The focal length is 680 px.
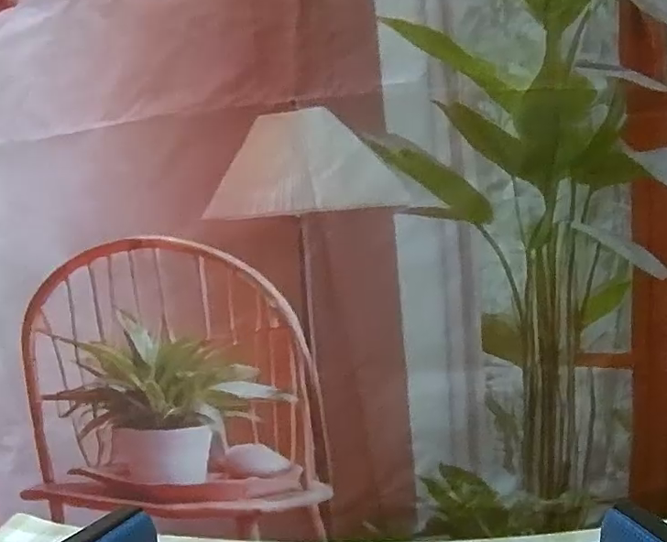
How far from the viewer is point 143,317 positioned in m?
0.845

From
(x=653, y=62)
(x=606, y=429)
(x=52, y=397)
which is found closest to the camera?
(x=653, y=62)

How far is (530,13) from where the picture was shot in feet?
2.358

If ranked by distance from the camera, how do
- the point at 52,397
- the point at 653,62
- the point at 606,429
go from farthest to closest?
1. the point at 52,397
2. the point at 606,429
3. the point at 653,62

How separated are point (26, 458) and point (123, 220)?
1.292 ft

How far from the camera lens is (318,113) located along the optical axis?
76.9 centimetres

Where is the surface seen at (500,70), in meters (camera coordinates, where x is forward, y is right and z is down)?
(0.737, 0.183, -0.229)

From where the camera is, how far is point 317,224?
0.795 meters

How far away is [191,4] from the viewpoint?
76.2cm

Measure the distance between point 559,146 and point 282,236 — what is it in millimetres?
334

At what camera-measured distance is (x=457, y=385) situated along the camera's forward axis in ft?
2.679

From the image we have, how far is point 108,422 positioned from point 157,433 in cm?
7.2

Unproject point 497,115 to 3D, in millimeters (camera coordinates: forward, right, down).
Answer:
(747, 181, -177)

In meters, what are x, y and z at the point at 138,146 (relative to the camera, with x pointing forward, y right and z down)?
(0.801, -0.234, -0.153)

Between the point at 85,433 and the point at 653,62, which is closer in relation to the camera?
the point at 653,62

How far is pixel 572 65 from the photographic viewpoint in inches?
28.53

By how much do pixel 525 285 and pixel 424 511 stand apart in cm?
32.5

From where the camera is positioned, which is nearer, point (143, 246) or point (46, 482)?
point (143, 246)

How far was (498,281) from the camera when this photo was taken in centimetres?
78.4

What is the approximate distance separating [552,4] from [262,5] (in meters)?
0.327

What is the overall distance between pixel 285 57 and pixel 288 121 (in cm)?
7.5

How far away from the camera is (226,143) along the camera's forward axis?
0.788 meters
